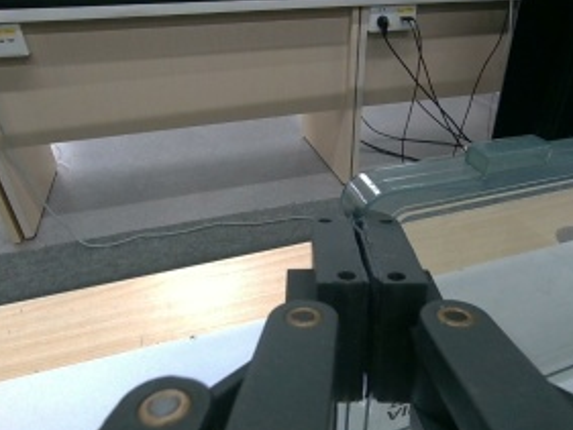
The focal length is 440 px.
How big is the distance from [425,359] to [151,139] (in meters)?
2.317

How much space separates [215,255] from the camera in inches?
55.99

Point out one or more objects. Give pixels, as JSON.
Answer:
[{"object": "lid", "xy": [547, 267]}]

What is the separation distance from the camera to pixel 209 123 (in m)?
1.518

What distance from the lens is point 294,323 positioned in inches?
2.78

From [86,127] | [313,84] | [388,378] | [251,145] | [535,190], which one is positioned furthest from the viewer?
[251,145]

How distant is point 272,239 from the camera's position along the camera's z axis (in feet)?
4.899

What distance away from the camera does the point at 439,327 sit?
0.217 feet

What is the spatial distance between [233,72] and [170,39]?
21.4cm

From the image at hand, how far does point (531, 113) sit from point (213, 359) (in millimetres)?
1328

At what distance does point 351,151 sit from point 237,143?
0.686 meters

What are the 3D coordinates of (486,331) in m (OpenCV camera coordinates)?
(0.030, 0.017, 0.064)

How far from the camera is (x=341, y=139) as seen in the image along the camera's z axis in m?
1.729

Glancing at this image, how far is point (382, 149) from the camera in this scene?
6.662 ft

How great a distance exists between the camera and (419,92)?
1624 millimetres

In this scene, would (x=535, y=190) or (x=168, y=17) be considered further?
(x=168, y=17)

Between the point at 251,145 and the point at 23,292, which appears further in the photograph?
the point at 251,145

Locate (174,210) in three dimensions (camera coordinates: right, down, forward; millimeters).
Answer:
(-410, -15, 1660)
